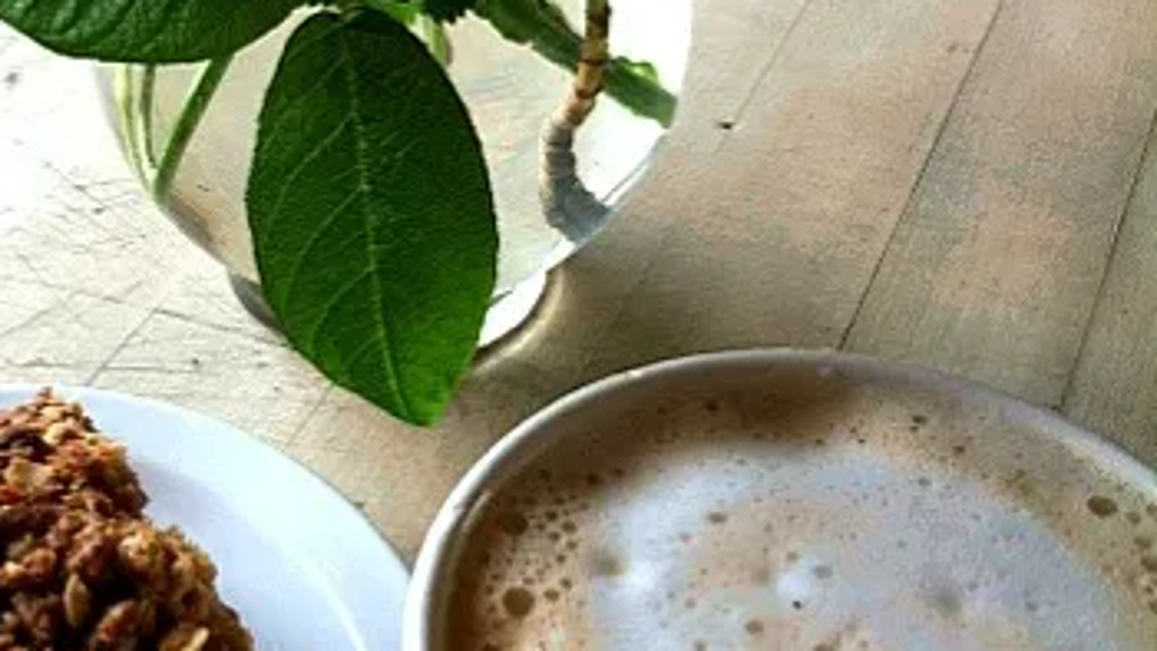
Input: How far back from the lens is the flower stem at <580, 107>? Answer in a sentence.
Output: The flower stem at <580, 107> sits 68.8 centimetres from the camera.
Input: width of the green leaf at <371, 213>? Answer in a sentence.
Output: The breadth of the green leaf at <371, 213> is about 4.1 centimetres.
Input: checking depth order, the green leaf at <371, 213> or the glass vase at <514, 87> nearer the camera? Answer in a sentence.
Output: Checking the green leaf at <371, 213> against the glass vase at <514, 87>, the one with less depth is the green leaf.
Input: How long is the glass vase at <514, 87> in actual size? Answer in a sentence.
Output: The length of the glass vase at <514, 87> is about 11.1 centimetres.
